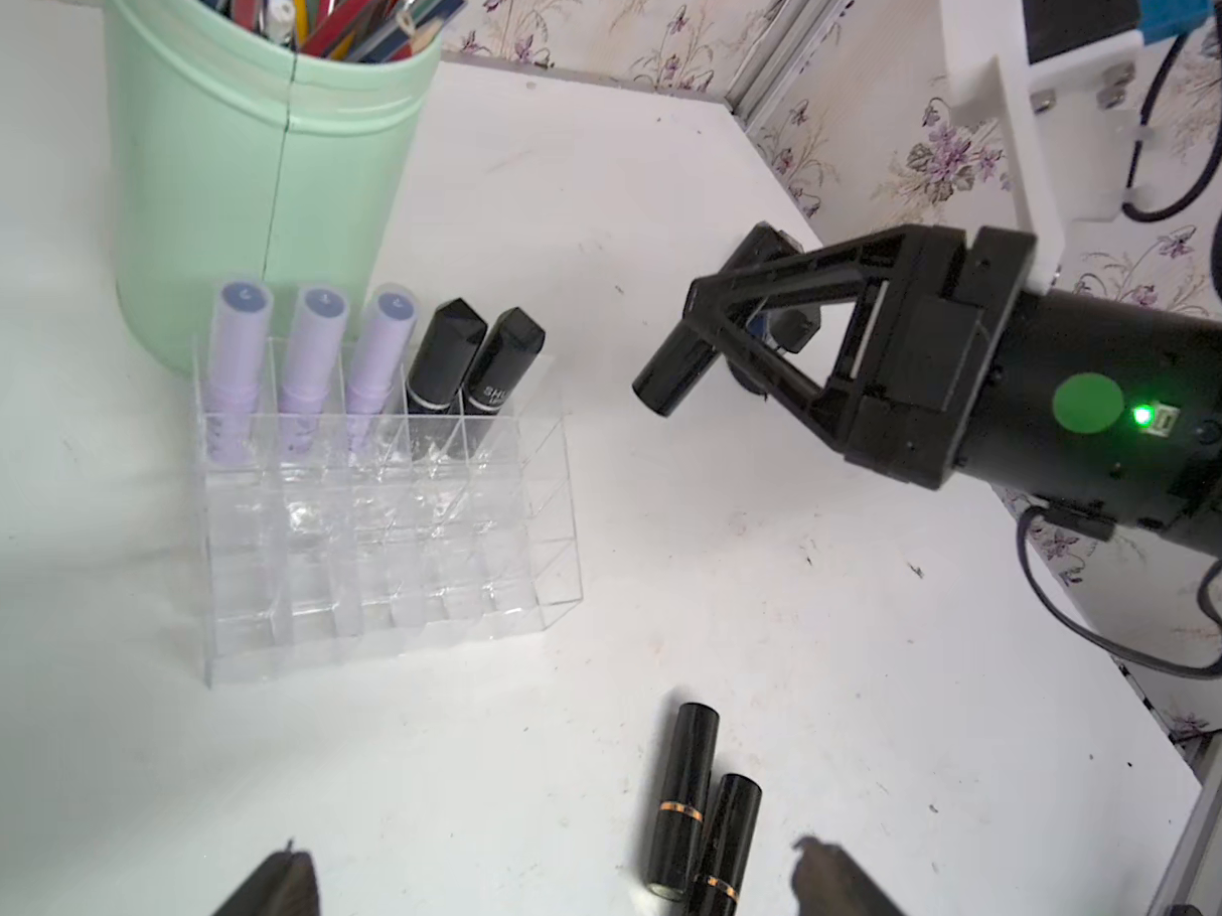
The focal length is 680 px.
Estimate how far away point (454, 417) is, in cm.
27.7
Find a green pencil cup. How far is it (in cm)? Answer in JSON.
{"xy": [261, 141], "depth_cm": 20.2}
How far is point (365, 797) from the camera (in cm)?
25.5
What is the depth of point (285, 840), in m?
0.24
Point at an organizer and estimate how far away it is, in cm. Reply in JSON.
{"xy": [388, 531], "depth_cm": 30.1}
